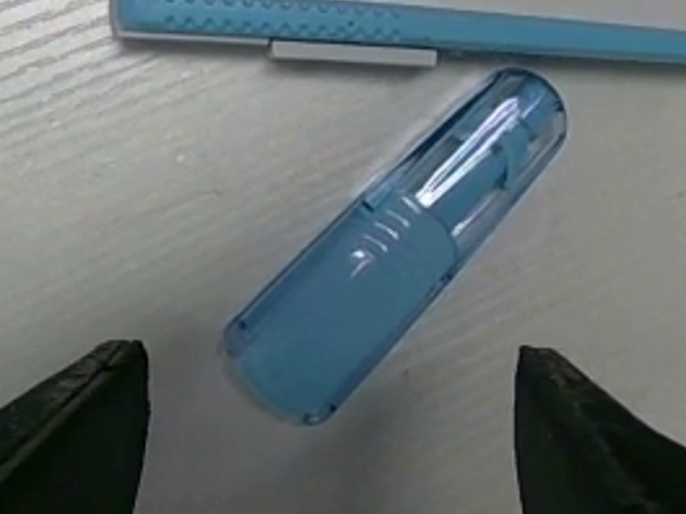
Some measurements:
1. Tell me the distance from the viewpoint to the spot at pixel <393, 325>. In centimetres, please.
Maybe 20 centimetres.
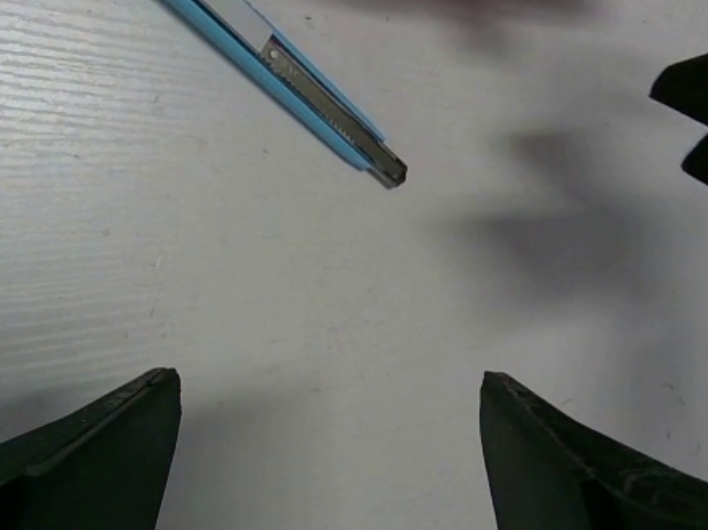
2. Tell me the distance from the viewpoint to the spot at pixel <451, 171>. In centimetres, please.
Maybe 29 centimetres.
